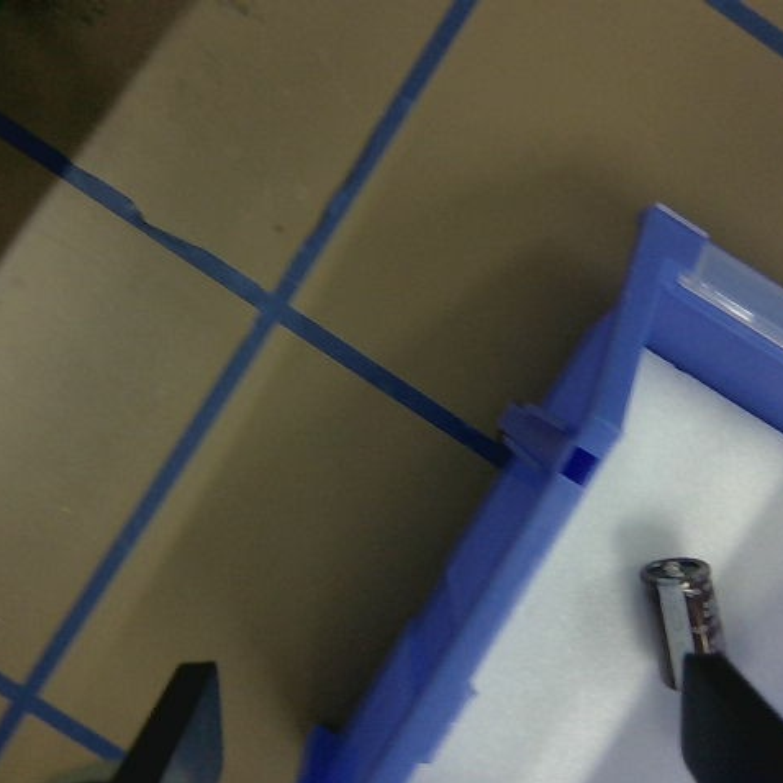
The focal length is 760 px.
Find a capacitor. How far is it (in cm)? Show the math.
Pixel: (677, 582)
Opposite edges: (658, 626), (717, 613)
Size in the image = √((717 − 658)² + (626 − 613)²) = 60 px
Real size ≈ 2.9 cm
Depth = focal length × real size ÷ size in the image = 760 × 2.9 ÷ 60 = 36.7 cm
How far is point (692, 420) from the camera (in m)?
0.367
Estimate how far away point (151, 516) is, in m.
0.371
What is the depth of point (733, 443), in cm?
36.8
